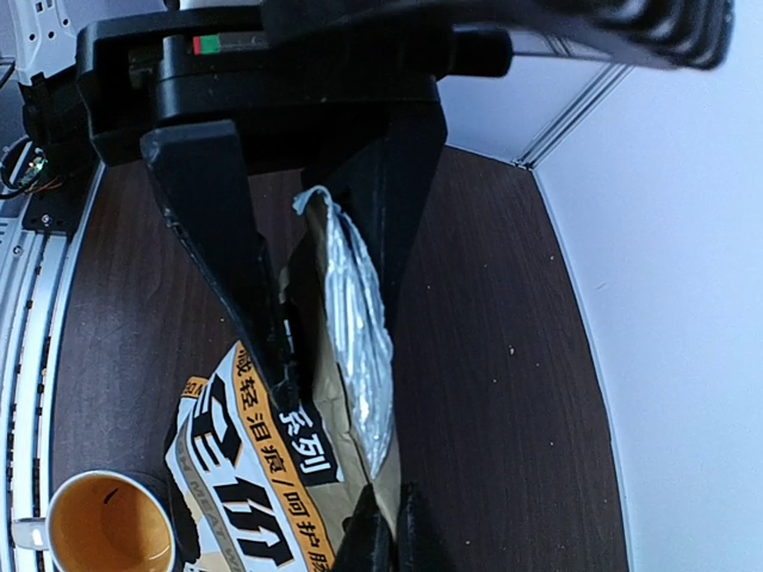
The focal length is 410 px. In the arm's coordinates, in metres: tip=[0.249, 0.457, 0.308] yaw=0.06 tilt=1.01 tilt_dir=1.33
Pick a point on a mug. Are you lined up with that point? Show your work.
Mug: pixel (107, 524)
Going straight down, the gripper lands at: (257, 494)
Offset right in the picture: about -0.135 m
Offset up in the picture: about -0.049 m
Picture right, in the arm's axes = (cos(yaw), sin(yaw)) = (cos(0.06), sin(0.06)) = (0.998, 0.060)
Picture up, in the arm's axes = (-sin(yaw), cos(yaw)) = (-0.060, 0.998)
Move = offset right * picture right + offset up * picture up = -0.135 * (0.998, 0.060) + (-0.049) * (-0.060, 0.998) = (-0.132, -0.057) m
New position = tip + move = (0.249, 0.457) + (-0.132, -0.057) = (0.117, 0.400) m
Length of the move = sqrt((-0.132)^2 + (-0.057)^2) = 0.144 m
Lined up (within 0.02 m)? 0.144 >= 0.02, so no
